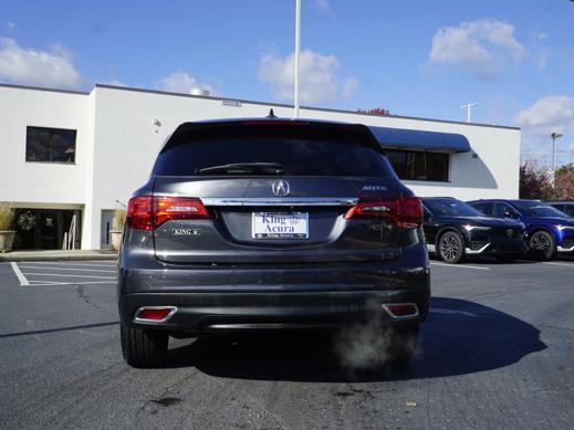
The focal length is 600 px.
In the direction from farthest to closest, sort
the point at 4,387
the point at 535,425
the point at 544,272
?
the point at 544,272
the point at 4,387
the point at 535,425

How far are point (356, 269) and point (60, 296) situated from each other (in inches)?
237

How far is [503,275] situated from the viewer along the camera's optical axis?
1116 cm

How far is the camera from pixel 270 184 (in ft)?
11.9

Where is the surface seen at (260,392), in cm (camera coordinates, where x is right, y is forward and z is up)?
(-17, 384, -114)

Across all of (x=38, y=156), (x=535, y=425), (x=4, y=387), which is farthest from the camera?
(x=38, y=156)

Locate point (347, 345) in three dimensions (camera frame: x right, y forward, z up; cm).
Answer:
(50, 494, -107)

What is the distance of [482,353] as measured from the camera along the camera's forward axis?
496 centimetres

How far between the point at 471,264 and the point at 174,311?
1120 cm

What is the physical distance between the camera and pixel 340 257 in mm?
3570

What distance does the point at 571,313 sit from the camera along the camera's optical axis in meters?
7.03

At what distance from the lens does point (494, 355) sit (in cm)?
490

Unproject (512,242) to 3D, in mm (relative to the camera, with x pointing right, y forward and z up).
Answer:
(5189, 13835, -635)

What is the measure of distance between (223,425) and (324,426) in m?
0.55

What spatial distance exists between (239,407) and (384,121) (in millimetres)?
24442

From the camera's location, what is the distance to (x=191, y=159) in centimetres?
386

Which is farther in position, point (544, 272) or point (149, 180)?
point (544, 272)

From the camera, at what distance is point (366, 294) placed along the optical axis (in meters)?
3.58

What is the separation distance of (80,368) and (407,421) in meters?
2.43

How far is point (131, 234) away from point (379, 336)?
75.9 inches

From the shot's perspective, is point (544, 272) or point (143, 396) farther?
point (544, 272)

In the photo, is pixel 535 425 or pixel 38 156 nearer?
pixel 535 425

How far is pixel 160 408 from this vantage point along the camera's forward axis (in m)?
3.55
